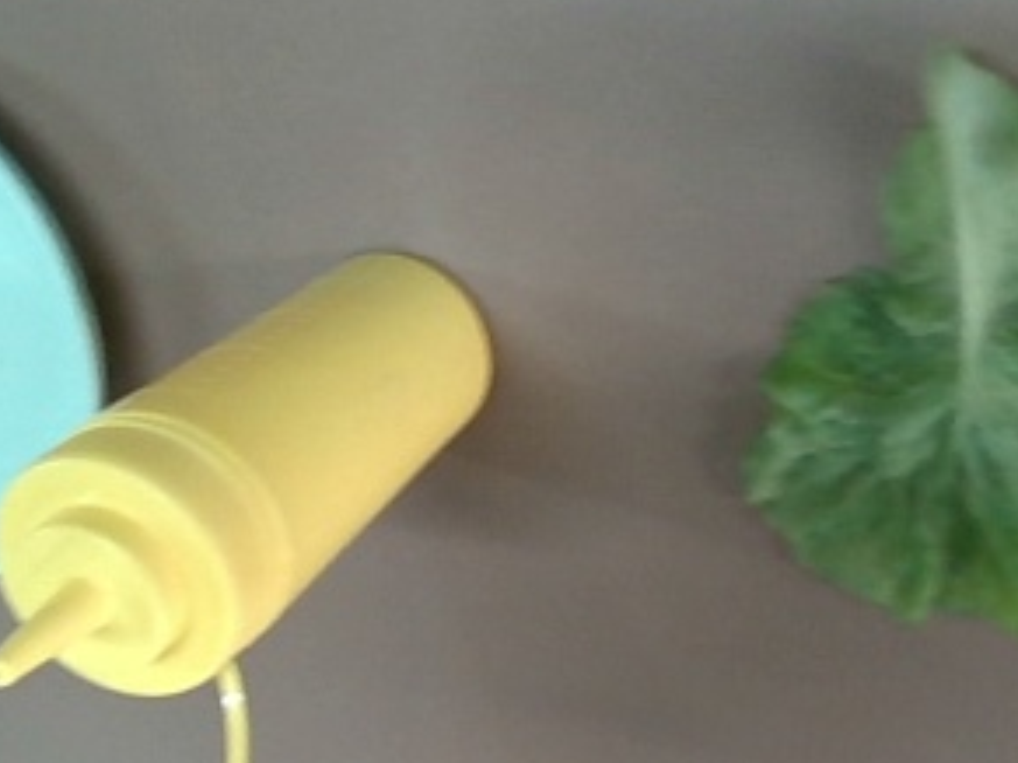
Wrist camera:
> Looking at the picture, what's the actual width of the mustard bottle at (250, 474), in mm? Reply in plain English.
The mustard bottle at (250, 474) measures 60 mm across.
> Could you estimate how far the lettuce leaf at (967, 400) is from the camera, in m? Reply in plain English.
The range from the camera to the lettuce leaf at (967, 400) is 0.386 m.
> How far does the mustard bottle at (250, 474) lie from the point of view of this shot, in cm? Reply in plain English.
In camera coordinates, the mustard bottle at (250, 474) has a depth of 30.8 cm.
